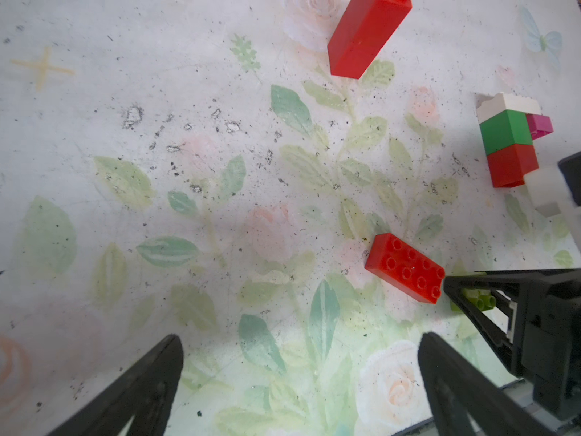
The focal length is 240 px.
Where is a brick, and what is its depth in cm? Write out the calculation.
Location: (504, 129)
Edge pixels: (501, 112), (508, 145)
Size in pixels = sqrt((508 - 501)^2 + (145 - 112)^2) = 34 px
Physical size ≈ 3.8 cm
Distance from the camera = focal length * physical size / size in pixels = 240 * 3.8 / 34 = 26.8 cm
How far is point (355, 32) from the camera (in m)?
0.201
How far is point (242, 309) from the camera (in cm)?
17.5
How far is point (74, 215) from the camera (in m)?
0.154
